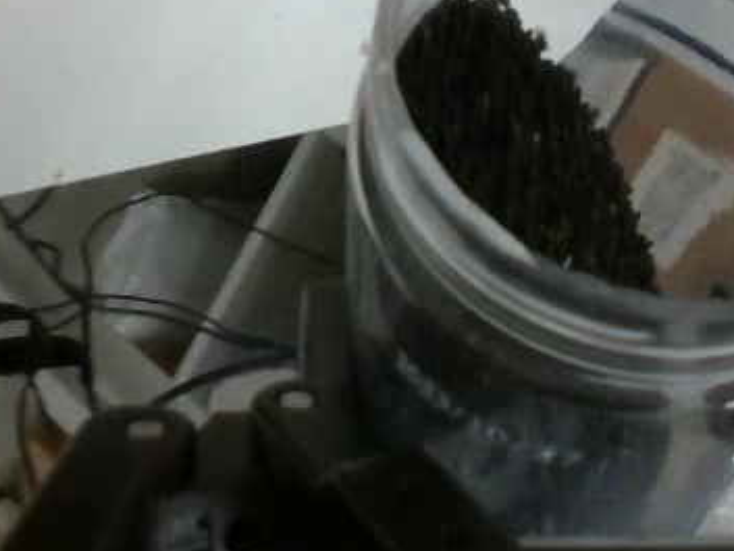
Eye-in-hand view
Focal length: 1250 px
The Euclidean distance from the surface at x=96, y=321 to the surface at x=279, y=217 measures 56 centimetres.
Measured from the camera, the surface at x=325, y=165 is 138 centimetres away.
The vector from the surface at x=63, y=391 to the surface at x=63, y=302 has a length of 6 centimetres.
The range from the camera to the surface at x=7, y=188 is 42 centimetres.
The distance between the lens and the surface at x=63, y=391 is 82 centimetres.
